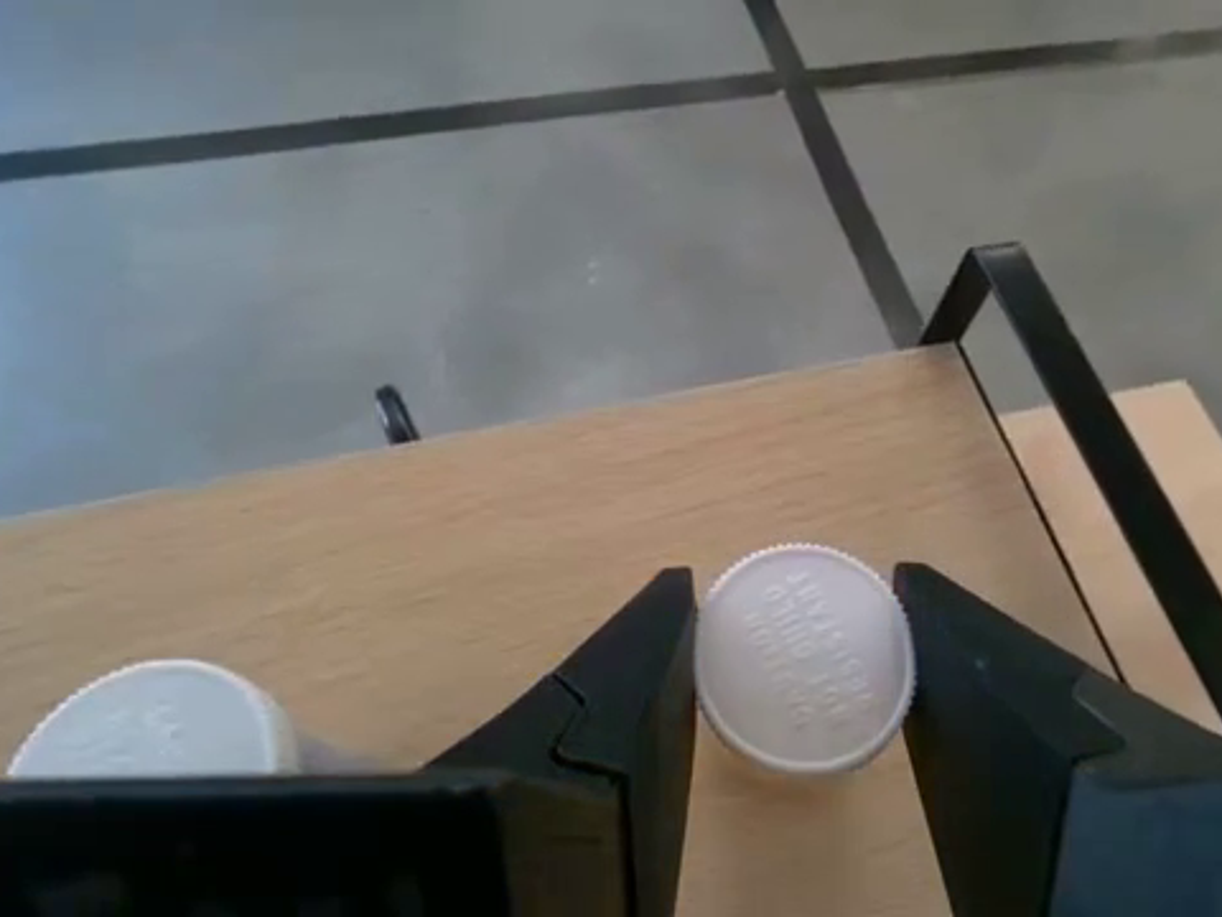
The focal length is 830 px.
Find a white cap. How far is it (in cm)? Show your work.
Position in the image: (803, 650)
Edge pixels: (804, 546), (804, 773)
Apparent size = 773 - 546 = 227 px
Actual size ≈ 2.6 cm
Distance = focal length * actual size / apparent size = 830 * 2.6 / 227 = 9.5 cm
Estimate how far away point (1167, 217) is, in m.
1.655
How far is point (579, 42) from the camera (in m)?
1.806
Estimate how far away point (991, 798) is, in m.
0.073
